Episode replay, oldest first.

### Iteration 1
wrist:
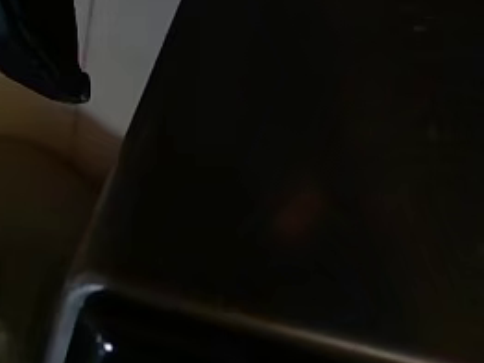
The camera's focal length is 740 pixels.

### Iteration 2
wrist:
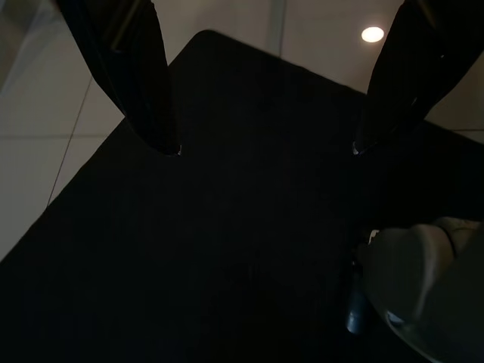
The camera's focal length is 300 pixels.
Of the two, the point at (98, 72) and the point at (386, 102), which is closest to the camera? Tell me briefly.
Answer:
That's the point at (98, 72).
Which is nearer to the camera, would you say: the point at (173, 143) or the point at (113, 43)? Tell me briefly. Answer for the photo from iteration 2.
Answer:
That's the point at (113, 43).
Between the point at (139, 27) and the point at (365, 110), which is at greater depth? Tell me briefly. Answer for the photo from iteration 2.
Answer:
the point at (365, 110)
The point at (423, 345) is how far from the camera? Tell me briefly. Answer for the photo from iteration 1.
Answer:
It's 7.4 centimetres away.
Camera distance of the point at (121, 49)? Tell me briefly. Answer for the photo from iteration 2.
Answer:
The camera is 6.5 centimetres from the point at (121, 49).
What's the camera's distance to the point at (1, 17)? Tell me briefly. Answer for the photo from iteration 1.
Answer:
Roughly 8.1 centimetres from the viewpoint.
